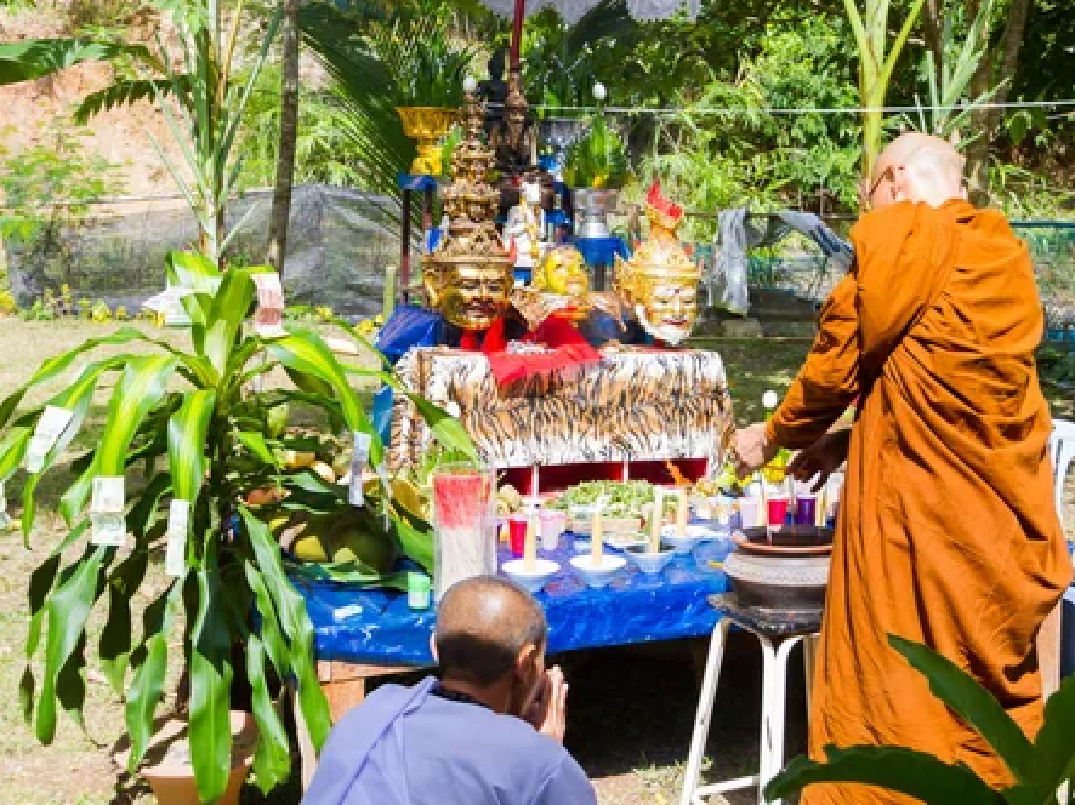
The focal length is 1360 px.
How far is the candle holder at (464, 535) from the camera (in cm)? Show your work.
Edges: (439, 471), (440, 600)
Actual size ≈ 32.1 cm
Size in pixels = √((440 - 439)² + (600 - 471)²) = 129 px
Depth = focal length × actual size / size in pixels = 1360 × 32.1 / 129 = 338.4 cm
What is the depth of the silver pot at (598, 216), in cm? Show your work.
Edges: (594, 188), (594, 238)
Actual size ≈ 19.0 cm
Size in pixels = 238 - 188 = 50 px
Depth = focal length × actual size / size in pixels = 1360 × 19.0 / 50 = 516.8 cm
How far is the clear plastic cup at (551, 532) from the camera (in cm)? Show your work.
Edges: (553, 509), (551, 551)
Actual size ≈ 12.2 cm
Size in pixels = √((553 - 551)² + (551 - 509)²) = 42 px
Depth = focal length × actual size / size in pixels = 1360 × 12.2 / 42 = 395.0 cm
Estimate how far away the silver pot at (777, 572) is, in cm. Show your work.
Edges: (722, 567), (829, 567)
Actual size ≈ 25.9 cm
Size in pixels = 829 - 722 = 107 px
Depth = focal length × actual size / size in pixels = 1360 × 25.9 / 107 = 329.2 cm
